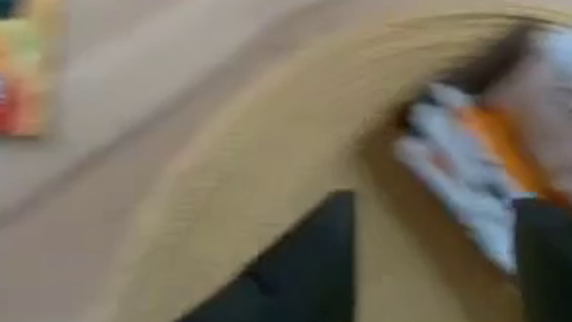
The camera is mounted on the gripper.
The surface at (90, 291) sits 10.1 in from the camera.
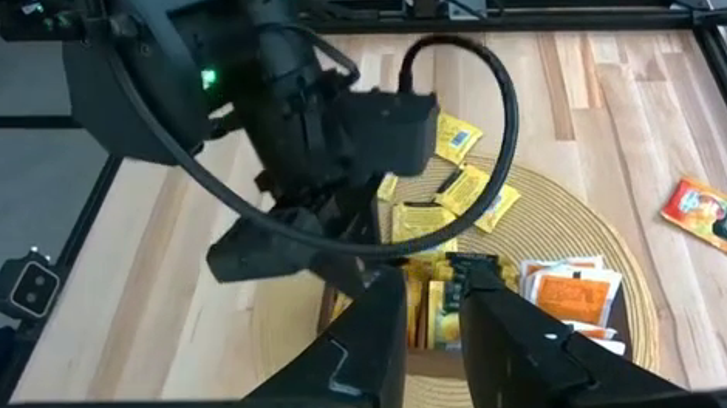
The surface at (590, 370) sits 2.4 in from the camera.
